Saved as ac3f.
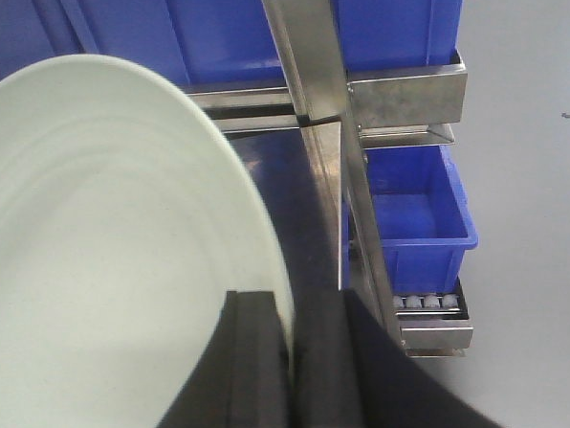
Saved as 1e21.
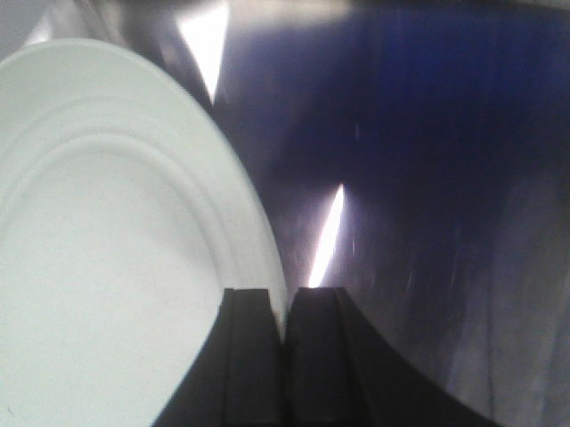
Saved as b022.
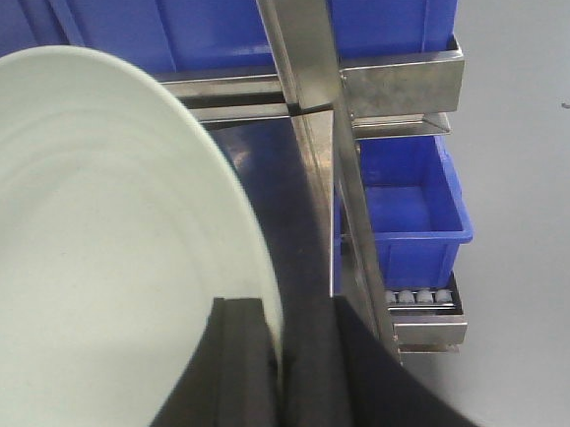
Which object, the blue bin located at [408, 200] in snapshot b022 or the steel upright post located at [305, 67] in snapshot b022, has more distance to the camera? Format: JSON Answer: {"result": "blue bin"}
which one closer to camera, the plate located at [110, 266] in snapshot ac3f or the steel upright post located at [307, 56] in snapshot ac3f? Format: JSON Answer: {"result": "plate"}
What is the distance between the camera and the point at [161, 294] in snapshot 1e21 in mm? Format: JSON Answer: {"result_mm": 154}
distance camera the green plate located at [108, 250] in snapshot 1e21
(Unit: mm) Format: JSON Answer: {"result_mm": 161}
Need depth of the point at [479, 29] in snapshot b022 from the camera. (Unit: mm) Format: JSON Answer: {"result_mm": 2078}
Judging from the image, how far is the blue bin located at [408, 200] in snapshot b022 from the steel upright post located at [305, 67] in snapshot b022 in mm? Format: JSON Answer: {"result_mm": 783}
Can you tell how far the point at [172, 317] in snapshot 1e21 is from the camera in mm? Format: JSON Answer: {"result_mm": 153}
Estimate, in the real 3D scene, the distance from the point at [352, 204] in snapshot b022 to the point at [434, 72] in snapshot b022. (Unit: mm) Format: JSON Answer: {"result_mm": 185}
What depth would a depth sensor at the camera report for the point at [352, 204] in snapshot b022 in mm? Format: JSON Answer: {"result_mm": 620}
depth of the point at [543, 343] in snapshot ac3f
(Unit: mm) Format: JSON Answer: {"result_mm": 1096}
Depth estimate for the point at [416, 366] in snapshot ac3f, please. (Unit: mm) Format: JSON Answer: {"result_mm": 86}
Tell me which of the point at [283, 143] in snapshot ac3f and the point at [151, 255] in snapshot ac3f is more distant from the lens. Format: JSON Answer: {"result": "point at [283, 143] in snapshot ac3f"}
